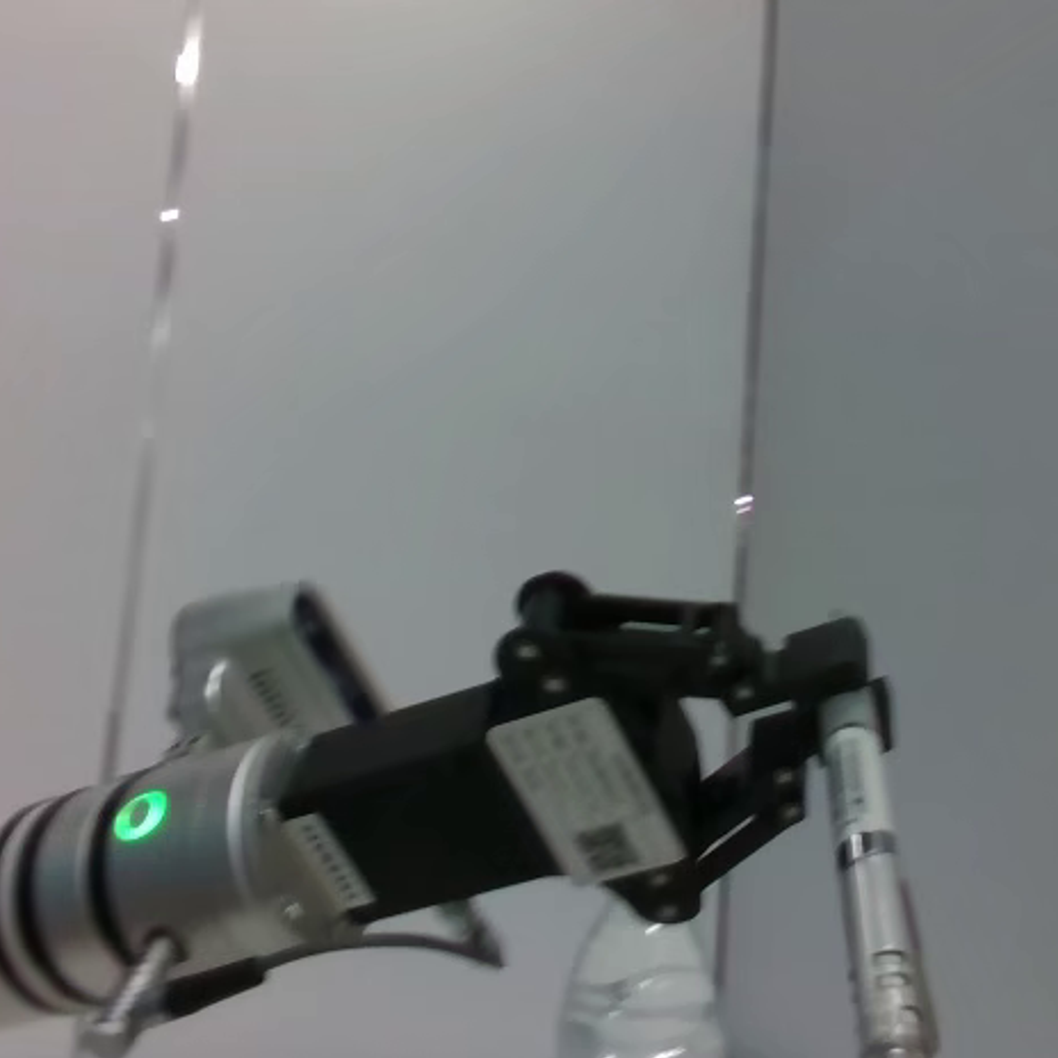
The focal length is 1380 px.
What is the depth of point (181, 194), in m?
0.808
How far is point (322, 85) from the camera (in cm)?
85.4
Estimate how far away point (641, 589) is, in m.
0.935
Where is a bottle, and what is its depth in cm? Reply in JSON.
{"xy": [637, 1020], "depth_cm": 46.1}
